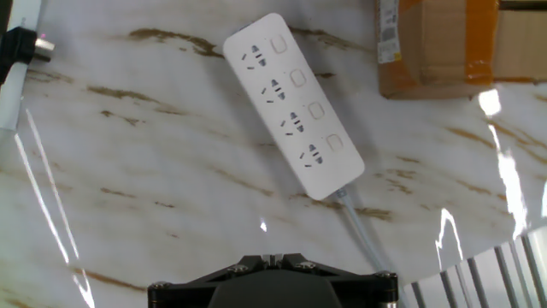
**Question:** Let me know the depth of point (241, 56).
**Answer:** 420 millimetres.

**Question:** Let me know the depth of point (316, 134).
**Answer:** 436 millimetres.

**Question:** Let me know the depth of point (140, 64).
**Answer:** 436 millimetres.

